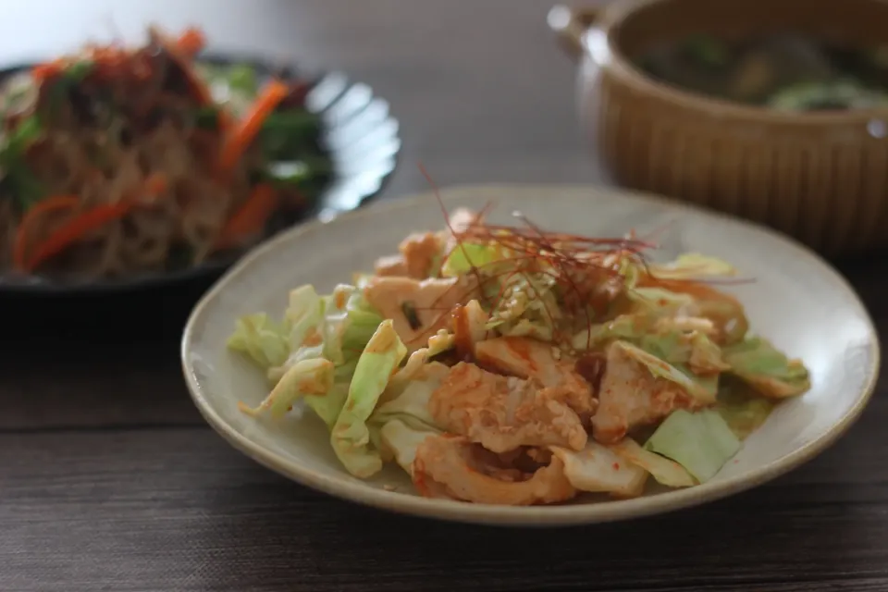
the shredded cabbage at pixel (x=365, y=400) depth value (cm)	45
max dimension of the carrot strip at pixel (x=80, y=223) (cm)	6
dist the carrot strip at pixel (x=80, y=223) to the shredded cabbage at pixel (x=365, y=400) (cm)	18
